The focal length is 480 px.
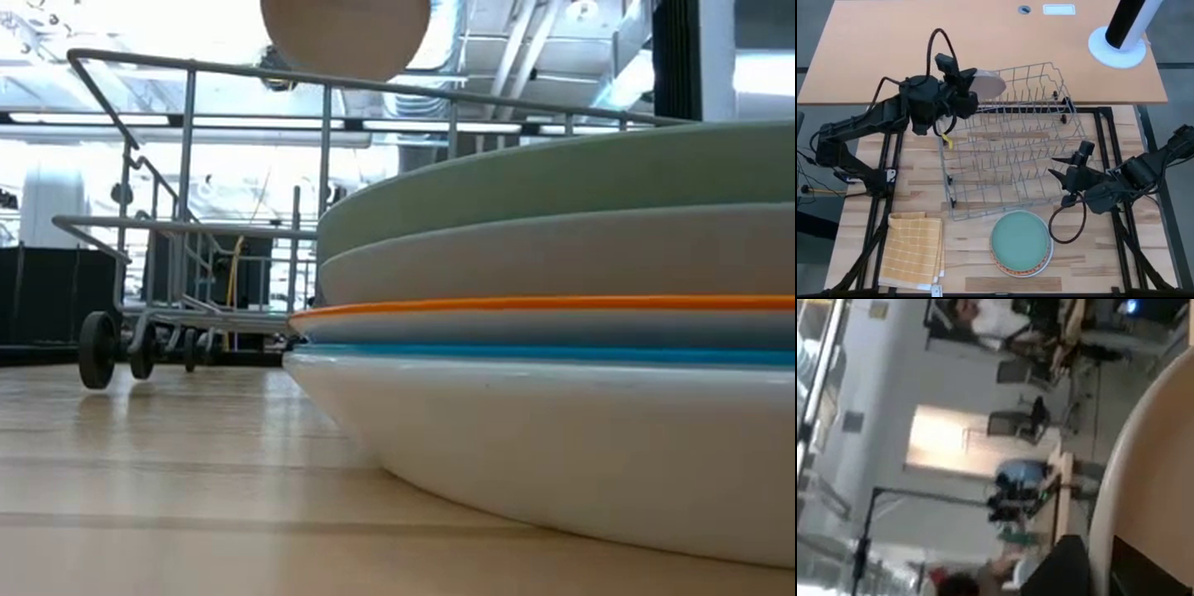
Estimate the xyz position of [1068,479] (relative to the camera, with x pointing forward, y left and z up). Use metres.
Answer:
(2.599, -0.400, -0.176)

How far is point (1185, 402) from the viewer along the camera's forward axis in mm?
137

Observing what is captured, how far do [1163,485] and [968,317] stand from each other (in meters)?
4.07

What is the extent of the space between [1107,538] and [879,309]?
5.04 metres

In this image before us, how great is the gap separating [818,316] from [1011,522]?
228.3 cm

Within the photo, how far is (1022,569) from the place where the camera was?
242.0 centimetres

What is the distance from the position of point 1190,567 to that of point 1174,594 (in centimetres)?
6.6

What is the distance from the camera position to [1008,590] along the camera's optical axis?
266.7 cm

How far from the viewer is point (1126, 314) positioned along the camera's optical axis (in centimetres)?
358.6

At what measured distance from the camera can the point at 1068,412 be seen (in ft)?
17.10

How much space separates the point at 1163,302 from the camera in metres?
3.35

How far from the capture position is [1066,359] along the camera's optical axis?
401.4 centimetres

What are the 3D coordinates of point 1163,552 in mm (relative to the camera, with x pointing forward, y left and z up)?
(126, -46, -29)

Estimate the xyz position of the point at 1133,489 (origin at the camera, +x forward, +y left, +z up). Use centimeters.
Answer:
(12.6, -3.7, -1.1)

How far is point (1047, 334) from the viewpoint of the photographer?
152.10 inches

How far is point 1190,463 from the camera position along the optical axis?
0.14 m
